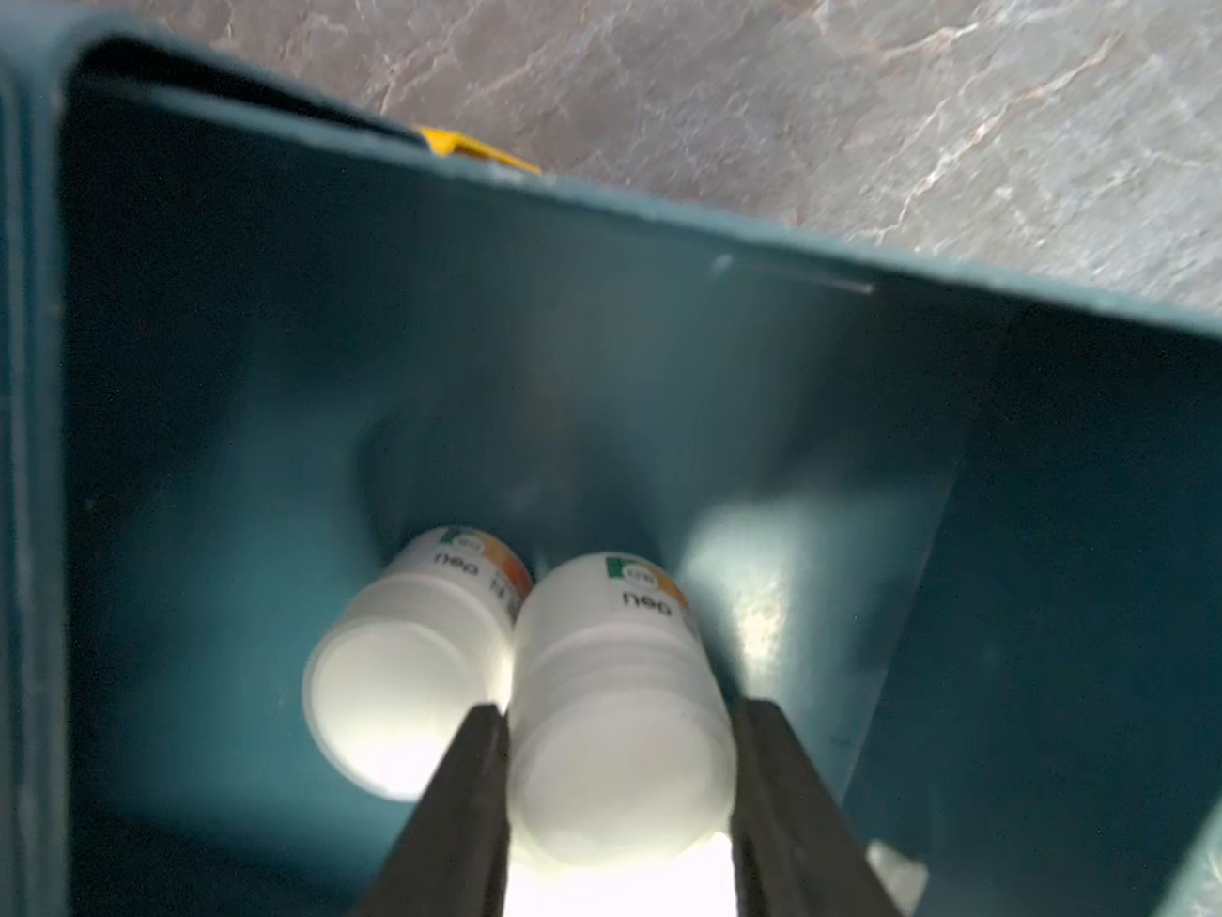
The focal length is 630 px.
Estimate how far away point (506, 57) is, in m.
0.192
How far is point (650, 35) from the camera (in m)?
0.183
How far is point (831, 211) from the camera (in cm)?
18.3
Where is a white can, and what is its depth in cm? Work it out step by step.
Location: (622, 775)
Endpoints: (510, 711), (725, 711)
Span in pixels = 725 - 510 = 215 px
True span ≈ 2.9 cm
Depth = focal length · true span / span in pixels = 630 · 2.9 / 215 = 8.5 cm
